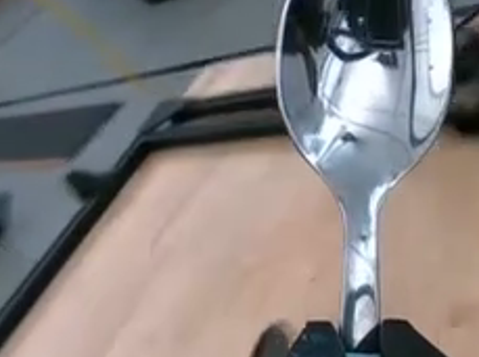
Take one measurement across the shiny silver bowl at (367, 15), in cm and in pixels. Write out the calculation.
Physical size ≈ 2.5 cm
Edges: (287, 130), (438, 130)
Size in pixels = 438 − 287 = 151 px
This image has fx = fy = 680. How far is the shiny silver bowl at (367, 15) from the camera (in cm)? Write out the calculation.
Depth = focal length × physical size ÷ size in pixels = 680 × 2.5 ÷ 151 = 11.3 cm
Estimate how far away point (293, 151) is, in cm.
70.0
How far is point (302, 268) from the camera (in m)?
0.565
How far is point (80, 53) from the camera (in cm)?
425.4
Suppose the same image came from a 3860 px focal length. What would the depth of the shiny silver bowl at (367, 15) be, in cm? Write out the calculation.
Depth = focal length × physical size ÷ size in pixels = 3860 × 2.5 ÷ 151 = 63.9 cm
